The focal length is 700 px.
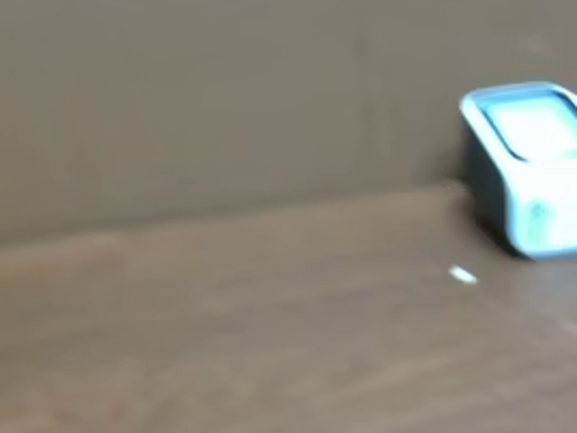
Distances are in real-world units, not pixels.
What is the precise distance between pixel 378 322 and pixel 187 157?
25.3 cm

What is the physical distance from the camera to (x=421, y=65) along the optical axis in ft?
2.055

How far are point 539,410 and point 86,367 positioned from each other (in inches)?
10.34

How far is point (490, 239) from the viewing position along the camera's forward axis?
1.805 feet

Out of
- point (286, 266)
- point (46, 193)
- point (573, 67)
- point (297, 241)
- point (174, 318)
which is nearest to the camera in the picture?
point (174, 318)

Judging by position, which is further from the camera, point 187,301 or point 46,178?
point 46,178

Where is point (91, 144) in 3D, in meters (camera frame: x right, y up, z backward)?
(-0.174, 0.063, -0.602)

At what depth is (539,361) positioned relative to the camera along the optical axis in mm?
409

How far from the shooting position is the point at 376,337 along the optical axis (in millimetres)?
438

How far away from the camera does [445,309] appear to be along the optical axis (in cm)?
46.3

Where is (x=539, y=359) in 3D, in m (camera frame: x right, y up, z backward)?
(0.141, -0.082, -0.409)

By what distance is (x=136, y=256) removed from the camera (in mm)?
565

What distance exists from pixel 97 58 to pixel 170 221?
15.3 centimetres

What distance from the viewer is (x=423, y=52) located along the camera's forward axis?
2.043 feet

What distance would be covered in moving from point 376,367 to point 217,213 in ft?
0.870

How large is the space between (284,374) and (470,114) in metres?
0.266

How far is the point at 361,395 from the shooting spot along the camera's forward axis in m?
0.388

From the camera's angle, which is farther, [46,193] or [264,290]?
[46,193]

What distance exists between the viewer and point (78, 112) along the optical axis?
1.936 feet

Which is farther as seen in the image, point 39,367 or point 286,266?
point 286,266

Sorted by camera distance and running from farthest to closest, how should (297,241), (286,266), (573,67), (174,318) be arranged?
(573,67) > (297,241) > (286,266) > (174,318)

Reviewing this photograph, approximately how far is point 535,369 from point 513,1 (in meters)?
0.347

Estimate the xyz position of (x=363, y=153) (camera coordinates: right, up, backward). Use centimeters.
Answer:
(6.5, 5.6, -64.6)
